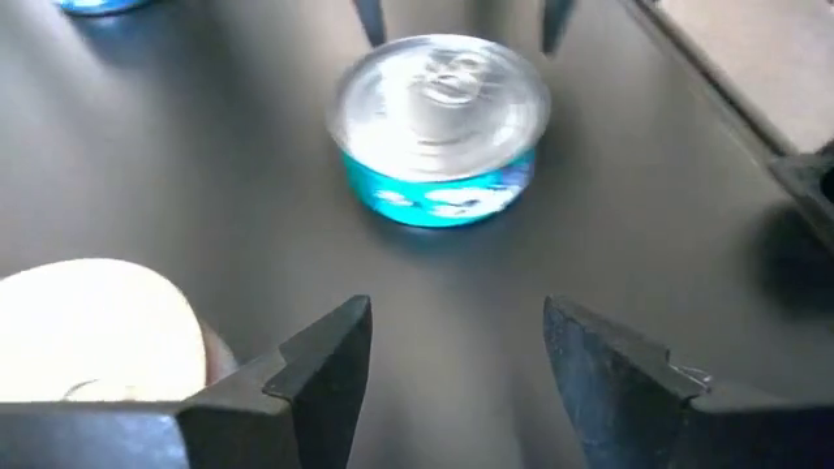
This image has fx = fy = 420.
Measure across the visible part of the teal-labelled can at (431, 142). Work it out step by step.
True span ≈ 8.2 cm
Opposite edges: (408, 225), (463, 36)
Span in the image = √((463 − 408)² + (225 − 36)²) = 197 px
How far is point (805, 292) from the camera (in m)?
0.153
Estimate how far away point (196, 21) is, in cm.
26.5
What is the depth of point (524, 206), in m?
0.178
